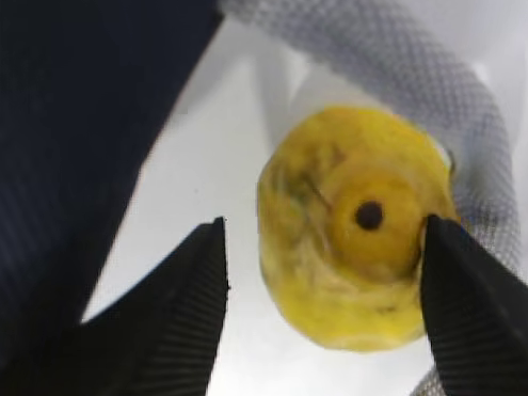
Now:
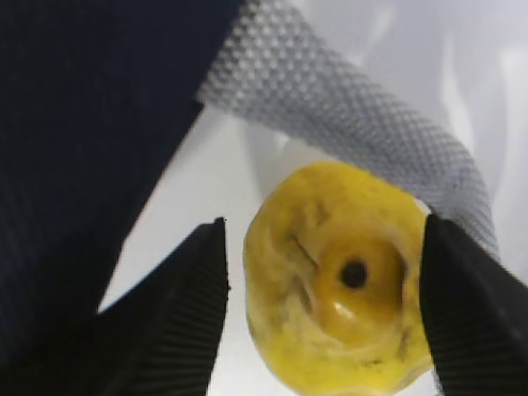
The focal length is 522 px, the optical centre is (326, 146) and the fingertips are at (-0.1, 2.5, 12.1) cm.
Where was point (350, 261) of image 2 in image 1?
[366, 203]
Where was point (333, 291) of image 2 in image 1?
[347, 234]
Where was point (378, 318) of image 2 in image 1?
[393, 263]
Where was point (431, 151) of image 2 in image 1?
[457, 90]
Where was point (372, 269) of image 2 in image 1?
[389, 212]
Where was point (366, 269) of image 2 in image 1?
[382, 211]
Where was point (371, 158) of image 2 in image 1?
[396, 93]
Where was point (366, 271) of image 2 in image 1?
[382, 213]
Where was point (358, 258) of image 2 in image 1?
[374, 200]
